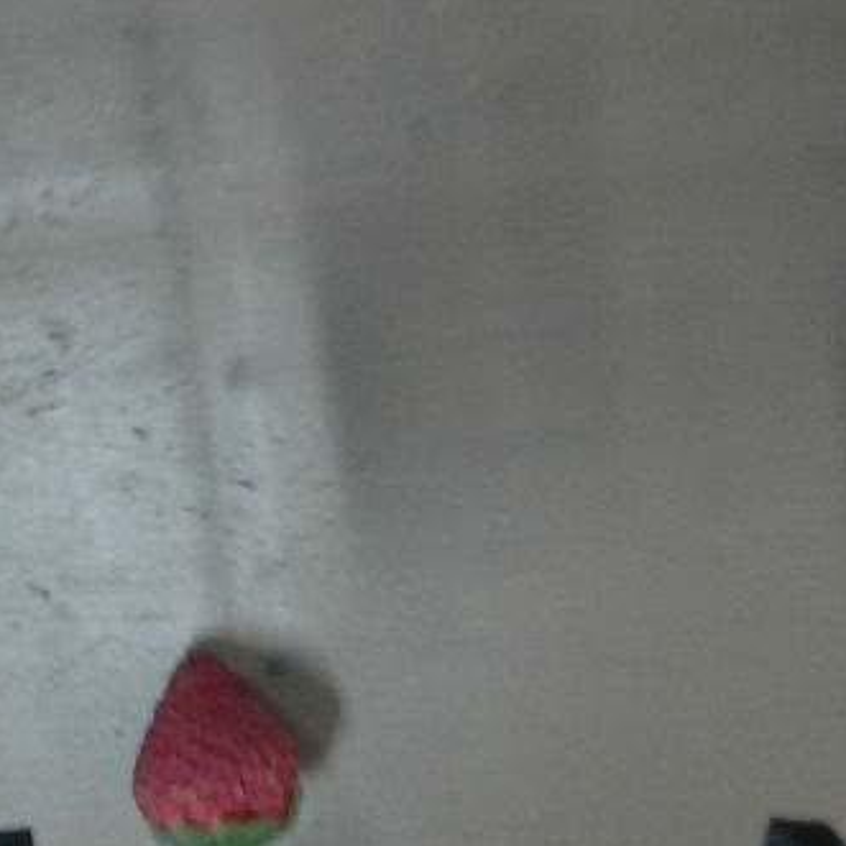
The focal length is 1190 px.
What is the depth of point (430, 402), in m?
0.209
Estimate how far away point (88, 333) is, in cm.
21.0
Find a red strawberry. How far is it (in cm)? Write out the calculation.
Pixel: (215, 770)
Opposite edges: (157, 714), (276, 834)
Span in pixels = √((276 − 157)² + (834 − 714)²) = 169 px
True span ≈ 3.0 cm
Depth = focal length × true span / span in pixels = 1190 × 3.0 / 169 = 21.1 cm
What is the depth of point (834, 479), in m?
0.207
